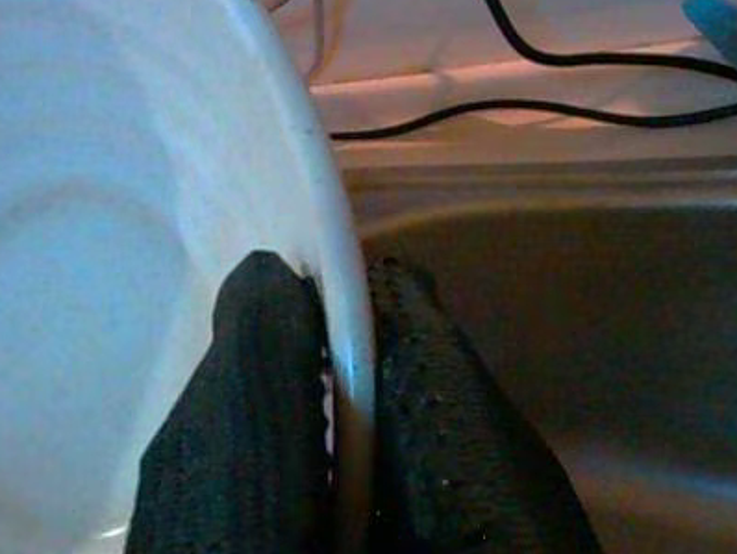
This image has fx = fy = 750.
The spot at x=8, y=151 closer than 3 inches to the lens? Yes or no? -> no
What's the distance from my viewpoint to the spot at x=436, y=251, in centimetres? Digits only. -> 39.9
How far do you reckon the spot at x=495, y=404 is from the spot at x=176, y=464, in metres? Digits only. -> 0.029
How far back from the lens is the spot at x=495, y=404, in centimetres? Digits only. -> 6.9
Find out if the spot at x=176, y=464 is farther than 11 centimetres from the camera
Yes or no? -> no
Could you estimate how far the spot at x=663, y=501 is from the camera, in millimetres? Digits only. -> 405
